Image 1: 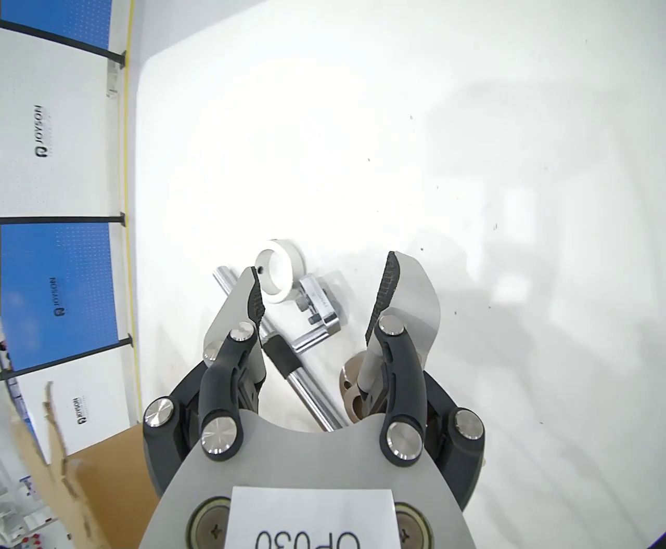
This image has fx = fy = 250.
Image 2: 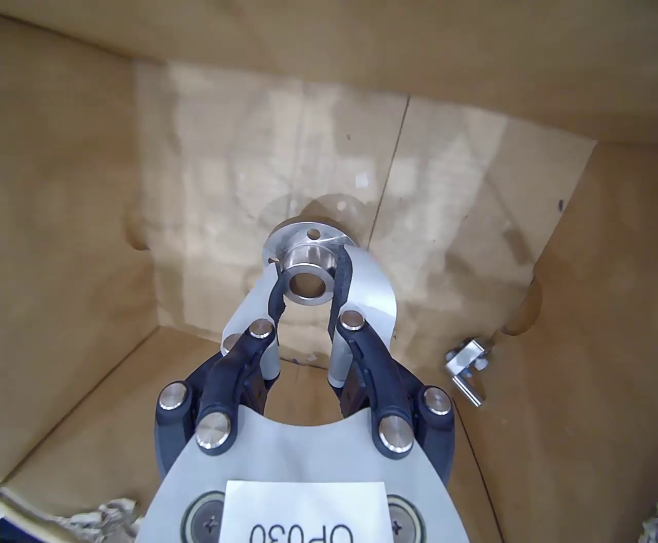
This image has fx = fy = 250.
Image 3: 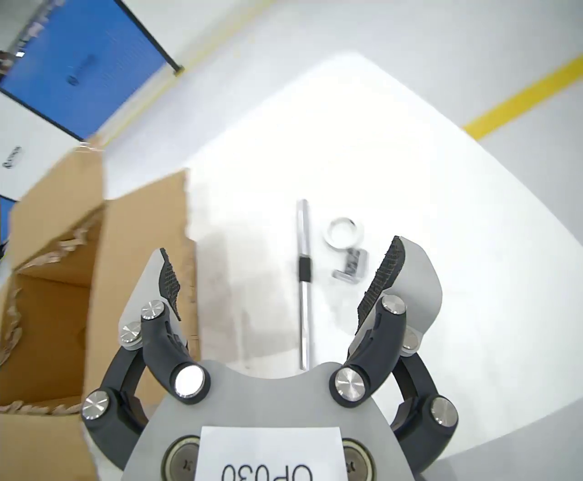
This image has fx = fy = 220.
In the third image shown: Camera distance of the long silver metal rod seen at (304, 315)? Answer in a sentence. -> The depth is 10.6 inches.
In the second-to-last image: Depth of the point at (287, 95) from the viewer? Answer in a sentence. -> It's about 5.8 inches away.
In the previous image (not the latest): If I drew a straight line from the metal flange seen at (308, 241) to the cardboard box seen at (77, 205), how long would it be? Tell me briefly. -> Around 5.6 inches, point to point.
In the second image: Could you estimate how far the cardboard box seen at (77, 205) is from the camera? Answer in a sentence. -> It's roughly 5.7 inches from the lens.
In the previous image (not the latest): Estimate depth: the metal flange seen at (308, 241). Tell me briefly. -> 5.6 inches, roughly.
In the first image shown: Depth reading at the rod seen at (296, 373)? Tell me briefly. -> Estimated at 7.6 inches.
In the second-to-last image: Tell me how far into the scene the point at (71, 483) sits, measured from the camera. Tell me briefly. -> Close to 5.0 inches.
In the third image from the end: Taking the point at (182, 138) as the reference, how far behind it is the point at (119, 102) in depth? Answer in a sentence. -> The point at (119, 102) is 73.9 inches farther back.
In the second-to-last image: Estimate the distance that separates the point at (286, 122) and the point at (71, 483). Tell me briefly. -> roughly 9.9 inches
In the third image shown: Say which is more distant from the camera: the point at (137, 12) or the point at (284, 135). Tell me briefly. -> the point at (137, 12)
